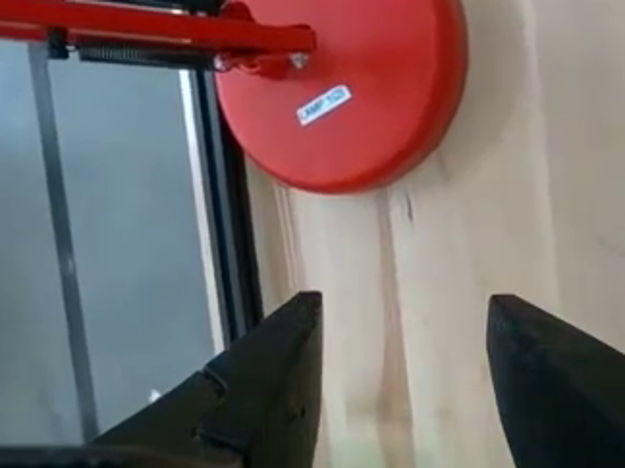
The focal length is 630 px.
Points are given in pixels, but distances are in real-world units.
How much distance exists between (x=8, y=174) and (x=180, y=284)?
0.719 metres

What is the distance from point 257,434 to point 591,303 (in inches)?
10.76

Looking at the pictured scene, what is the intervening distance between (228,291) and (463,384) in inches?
6.09

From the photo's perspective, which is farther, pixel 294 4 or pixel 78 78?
pixel 78 78

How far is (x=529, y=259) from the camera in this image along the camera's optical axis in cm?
31.0

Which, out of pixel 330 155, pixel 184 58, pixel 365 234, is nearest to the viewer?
pixel 184 58

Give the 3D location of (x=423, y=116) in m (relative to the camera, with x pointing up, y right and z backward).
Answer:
(0.058, 0.055, -0.305)

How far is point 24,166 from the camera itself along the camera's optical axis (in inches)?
74.13

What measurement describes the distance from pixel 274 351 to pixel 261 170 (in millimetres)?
315

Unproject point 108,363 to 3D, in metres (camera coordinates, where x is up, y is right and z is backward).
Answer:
(-0.364, -0.570, -1.806)

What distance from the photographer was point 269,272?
39.8 centimetres

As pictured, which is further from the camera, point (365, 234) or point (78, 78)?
point (78, 78)

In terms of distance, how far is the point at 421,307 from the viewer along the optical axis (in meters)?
0.345

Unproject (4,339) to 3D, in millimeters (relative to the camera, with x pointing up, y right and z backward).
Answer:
(-336, -971, -2048)

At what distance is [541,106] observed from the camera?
297 mm

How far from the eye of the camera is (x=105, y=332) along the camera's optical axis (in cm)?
179.2

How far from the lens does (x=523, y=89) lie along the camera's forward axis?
30.0cm

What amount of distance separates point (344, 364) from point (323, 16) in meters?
0.200

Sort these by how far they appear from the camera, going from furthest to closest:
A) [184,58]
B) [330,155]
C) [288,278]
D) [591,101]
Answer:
1. [288,278]
2. [330,155]
3. [591,101]
4. [184,58]

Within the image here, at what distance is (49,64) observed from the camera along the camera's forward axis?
1.770 m

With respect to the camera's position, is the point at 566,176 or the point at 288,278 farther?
the point at 288,278

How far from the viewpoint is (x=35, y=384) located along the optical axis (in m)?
1.996

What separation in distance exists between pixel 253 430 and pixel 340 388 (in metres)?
0.327
